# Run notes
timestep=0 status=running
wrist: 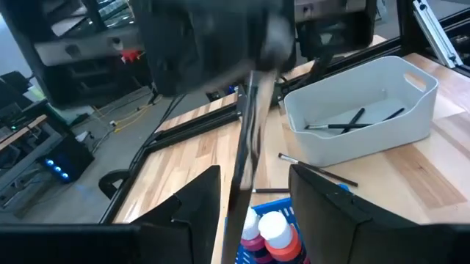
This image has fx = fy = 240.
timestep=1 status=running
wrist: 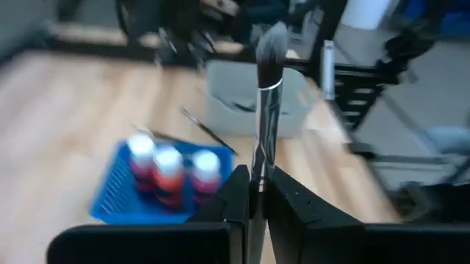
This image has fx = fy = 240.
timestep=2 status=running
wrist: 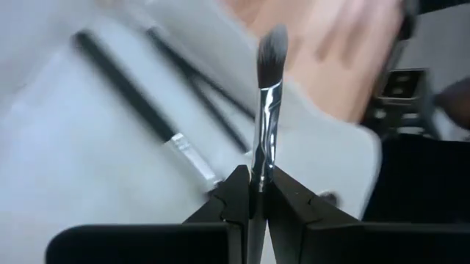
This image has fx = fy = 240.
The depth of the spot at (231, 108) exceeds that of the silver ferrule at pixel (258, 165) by 4 inches.
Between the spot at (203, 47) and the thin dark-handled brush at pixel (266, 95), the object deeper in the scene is the spot at (203, 47).
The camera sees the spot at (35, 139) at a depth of 5 inches.
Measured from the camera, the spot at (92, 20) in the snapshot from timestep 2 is 5 inches away.
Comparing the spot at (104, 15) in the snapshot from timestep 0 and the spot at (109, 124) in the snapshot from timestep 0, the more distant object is the spot at (109, 124) in the snapshot from timestep 0.
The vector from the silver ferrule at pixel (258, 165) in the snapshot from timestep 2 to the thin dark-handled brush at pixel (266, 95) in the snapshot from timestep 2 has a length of 1 inch.
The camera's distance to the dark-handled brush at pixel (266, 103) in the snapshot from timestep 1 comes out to 3 inches.
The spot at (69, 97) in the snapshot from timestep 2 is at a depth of 5 inches.
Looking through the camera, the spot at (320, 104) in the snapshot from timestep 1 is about 22 inches away.
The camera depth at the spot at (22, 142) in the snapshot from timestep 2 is 5 inches.
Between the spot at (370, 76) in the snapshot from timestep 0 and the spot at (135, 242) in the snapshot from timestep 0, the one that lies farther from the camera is the spot at (370, 76) in the snapshot from timestep 0.
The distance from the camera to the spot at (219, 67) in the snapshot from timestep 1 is 19 inches.
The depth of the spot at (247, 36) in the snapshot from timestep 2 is 7 inches.
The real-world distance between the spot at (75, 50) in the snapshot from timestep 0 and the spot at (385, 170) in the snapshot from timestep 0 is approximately 14 inches.
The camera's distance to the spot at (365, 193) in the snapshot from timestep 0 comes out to 12 inches.
